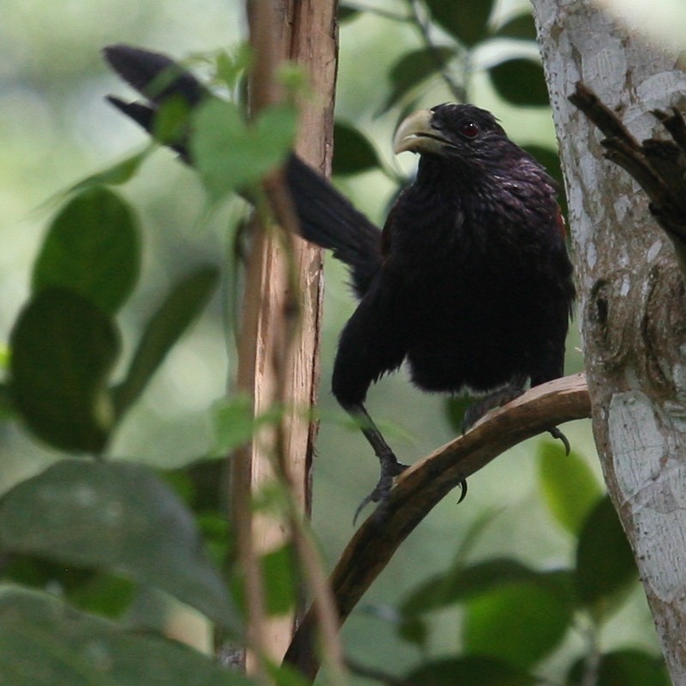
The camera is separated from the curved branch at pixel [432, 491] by 30.6 inches.
